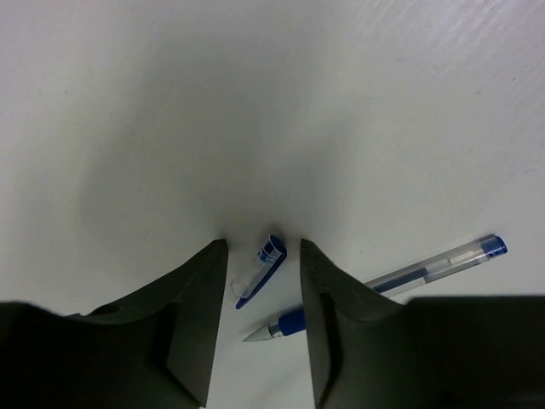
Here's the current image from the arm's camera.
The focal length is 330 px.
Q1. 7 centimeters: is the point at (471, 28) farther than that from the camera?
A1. Yes

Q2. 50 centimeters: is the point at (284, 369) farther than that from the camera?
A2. No

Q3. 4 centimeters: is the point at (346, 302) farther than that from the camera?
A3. Yes

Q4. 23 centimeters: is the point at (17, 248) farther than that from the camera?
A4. No

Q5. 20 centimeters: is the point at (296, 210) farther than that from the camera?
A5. No

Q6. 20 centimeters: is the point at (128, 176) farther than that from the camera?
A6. No

